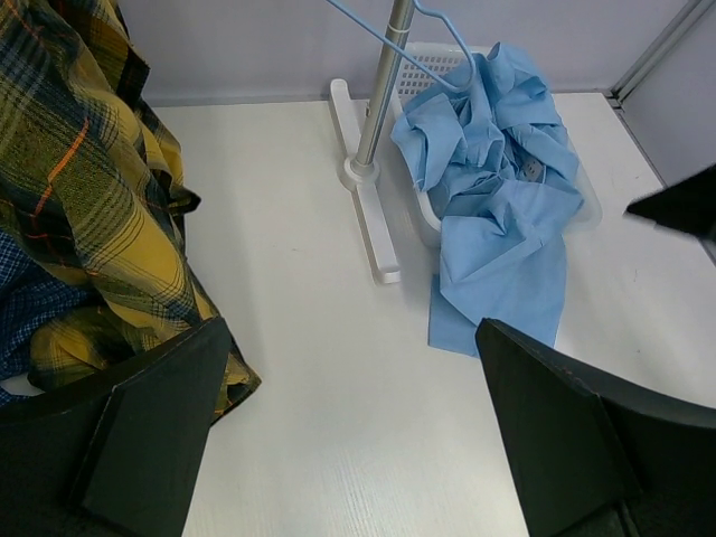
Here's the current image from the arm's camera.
Tell me whether the plaid shirt at <93, 195> sits left of the fingers. (Y/N)
Answer:
Y
How far in the gripper's pointing direction does the plaid shirt at <93, 195> lie beyond the fingertips (meters)?
Answer:
around 0.078 m
